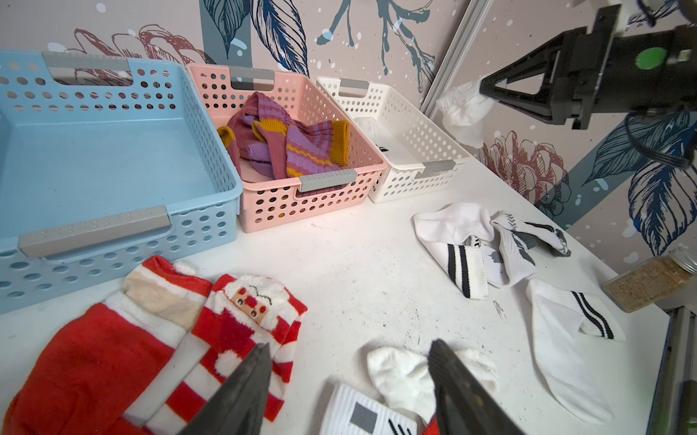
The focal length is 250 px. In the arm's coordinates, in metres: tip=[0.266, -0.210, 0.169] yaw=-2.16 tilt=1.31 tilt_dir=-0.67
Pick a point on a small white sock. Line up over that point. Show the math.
Small white sock: at (398, 369)
Where the gripper would land: (292, 427)
Gap right in the image: about 0.088 m
Gap up in the image: about 0.039 m
Image right, in the arm's axes = (cos(yaw), sin(yaw)) = (cos(-2.16), sin(-2.16)) = (-0.556, -0.831)
Image up, in the arm's axes = (-sin(yaw), cos(yaw)) = (0.831, -0.556)
Move = gap right * image right + gap up * image up = 0.088 * (-0.556, -0.831) + 0.039 * (0.831, -0.556) = (-0.017, -0.095) m
New position = tip + move = (0.266, -0.210) + (-0.017, -0.095) = (0.249, -0.305) m
Distance to move = sqrt((-0.017)^2 + (-0.095)^2) = 0.097 m
Lined up before moving (within 0.02 m)? 0.097 >= 0.02, so no
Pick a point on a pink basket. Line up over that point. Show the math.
Pink basket: at (272, 203)
Where the gripper would land: (292, 427)
Gap right in the image: about -0.059 m
Gap up in the image: about 0.182 m
Image right, in the arm's axes = (cos(yaw), sin(yaw)) = (cos(-2.16), sin(-2.16)) = (-0.556, -0.831)
Image up, in the arm's axes = (-sin(yaw), cos(yaw)) = (0.831, -0.556)
Move = gap right * image right + gap up * image up = -0.059 * (-0.556, -0.831) + 0.182 * (0.831, -0.556) = (0.184, -0.052) m
New position = tip + move = (0.266, -0.210) + (0.184, -0.052) = (0.450, -0.262) m
Distance to move = sqrt(0.184^2 + (-0.052)^2) = 0.191 m
Lined up before moving (within 0.02 m)? 0.191 >= 0.02, so no
